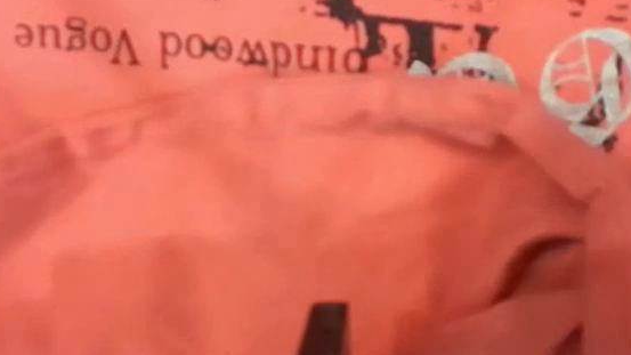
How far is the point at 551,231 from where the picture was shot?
17.8 centimetres

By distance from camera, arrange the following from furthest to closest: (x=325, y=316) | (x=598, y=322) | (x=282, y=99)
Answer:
(x=282, y=99) → (x=598, y=322) → (x=325, y=316)

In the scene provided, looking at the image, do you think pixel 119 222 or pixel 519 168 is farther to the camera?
pixel 119 222

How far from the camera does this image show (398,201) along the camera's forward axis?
0.196m

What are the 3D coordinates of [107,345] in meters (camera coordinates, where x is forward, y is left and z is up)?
(0.221, 0.053, -0.043)

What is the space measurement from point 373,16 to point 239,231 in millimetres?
62

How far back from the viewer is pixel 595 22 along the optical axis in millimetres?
178

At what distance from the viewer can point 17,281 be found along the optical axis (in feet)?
0.733

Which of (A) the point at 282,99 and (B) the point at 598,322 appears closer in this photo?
(B) the point at 598,322

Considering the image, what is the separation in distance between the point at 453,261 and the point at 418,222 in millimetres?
13

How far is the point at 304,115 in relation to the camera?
19.9 centimetres

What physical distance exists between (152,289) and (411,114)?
81 mm

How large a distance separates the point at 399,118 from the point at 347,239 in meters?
0.033

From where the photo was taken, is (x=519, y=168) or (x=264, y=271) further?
(x=264, y=271)

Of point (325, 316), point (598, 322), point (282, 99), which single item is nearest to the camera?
point (325, 316)

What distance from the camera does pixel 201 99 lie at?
20.6cm

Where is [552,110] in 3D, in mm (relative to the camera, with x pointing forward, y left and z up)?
(184, -53, 15)

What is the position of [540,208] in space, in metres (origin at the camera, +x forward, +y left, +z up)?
(0.180, -0.050, -0.007)

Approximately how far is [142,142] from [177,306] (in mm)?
42

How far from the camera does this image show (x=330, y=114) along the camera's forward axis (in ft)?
0.644

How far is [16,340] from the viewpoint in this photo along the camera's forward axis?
0.224m

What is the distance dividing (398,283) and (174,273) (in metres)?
0.058

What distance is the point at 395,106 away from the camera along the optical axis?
0.620 ft
